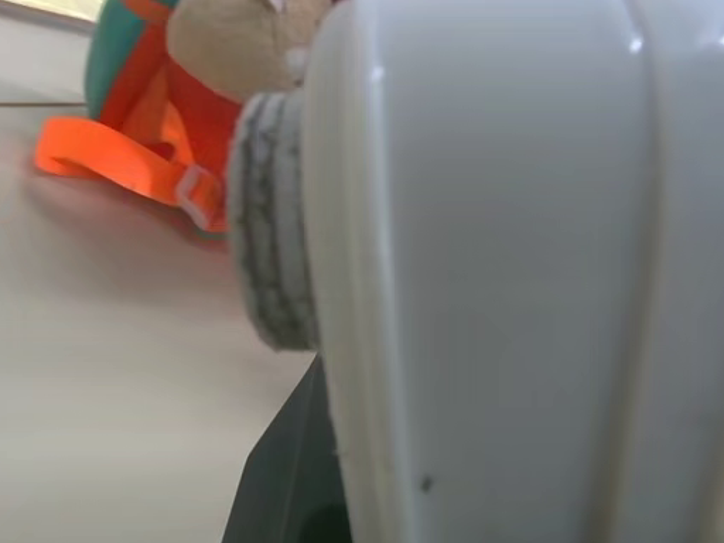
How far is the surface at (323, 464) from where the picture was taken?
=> 63 mm or so.
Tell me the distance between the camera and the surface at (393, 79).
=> Close to 51 mm.
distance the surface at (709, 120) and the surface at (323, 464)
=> Close to 51 mm.
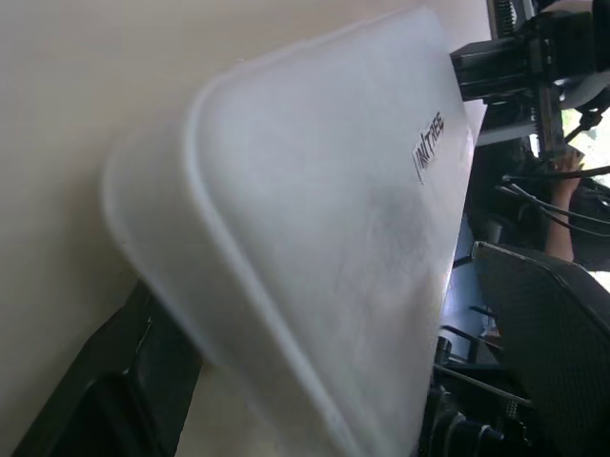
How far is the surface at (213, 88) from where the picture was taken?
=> 63 mm or so.
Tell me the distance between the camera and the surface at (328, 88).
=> Close to 84 mm.
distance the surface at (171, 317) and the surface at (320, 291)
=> Close to 27 mm.
